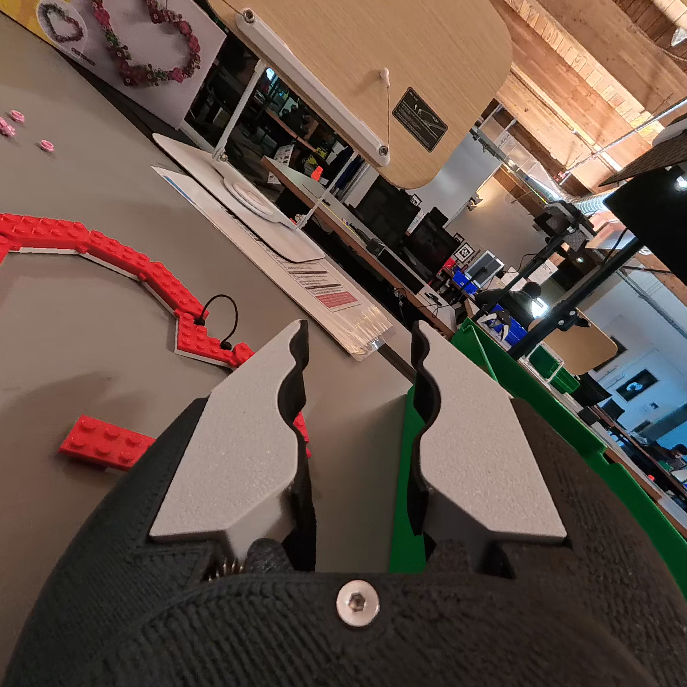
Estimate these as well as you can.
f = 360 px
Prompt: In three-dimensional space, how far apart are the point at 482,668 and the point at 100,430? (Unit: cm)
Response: Estimated: 14.8 centimetres.

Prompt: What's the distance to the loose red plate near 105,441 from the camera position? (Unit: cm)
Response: About 13.9 centimetres.

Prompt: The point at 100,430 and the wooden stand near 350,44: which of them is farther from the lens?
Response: That would be the wooden stand near 350,44.

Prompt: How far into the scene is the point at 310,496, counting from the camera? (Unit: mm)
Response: The point at 310,496 sits about 187 millimetres away.

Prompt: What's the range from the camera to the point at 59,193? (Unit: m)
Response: Estimated at 0.246 metres.

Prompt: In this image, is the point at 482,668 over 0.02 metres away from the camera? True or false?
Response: True

